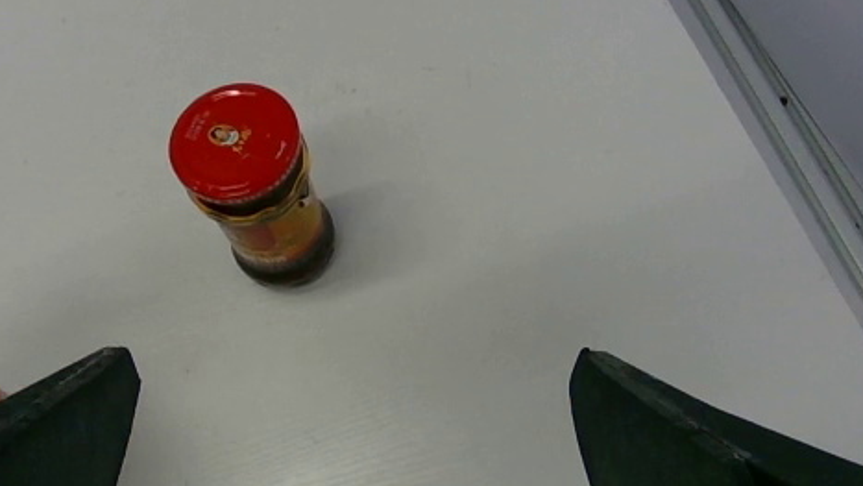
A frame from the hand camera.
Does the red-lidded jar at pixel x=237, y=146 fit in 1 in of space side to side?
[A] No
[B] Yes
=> [A] No
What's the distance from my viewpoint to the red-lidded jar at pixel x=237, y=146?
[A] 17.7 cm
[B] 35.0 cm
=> [B] 35.0 cm
